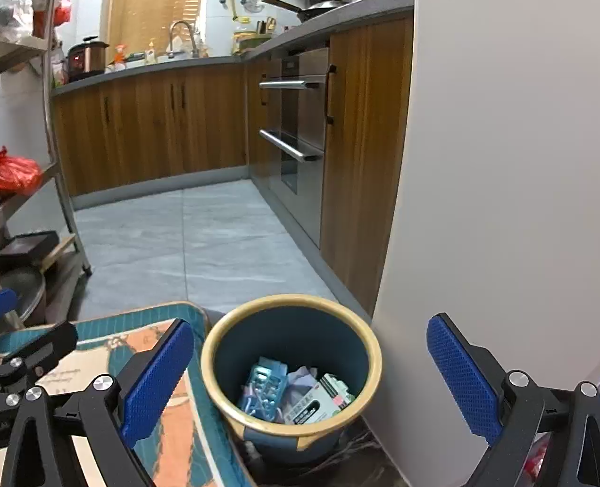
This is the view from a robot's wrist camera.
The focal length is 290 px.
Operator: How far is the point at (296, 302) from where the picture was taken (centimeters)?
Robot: 49.5 cm
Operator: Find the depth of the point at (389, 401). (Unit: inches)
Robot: 17.0 in
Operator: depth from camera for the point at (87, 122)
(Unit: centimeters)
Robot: 123.6 cm
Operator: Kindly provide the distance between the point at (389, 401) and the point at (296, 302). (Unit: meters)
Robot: 0.242 m
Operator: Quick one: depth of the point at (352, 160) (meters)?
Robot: 0.628 m
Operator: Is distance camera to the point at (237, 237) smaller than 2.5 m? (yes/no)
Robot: yes
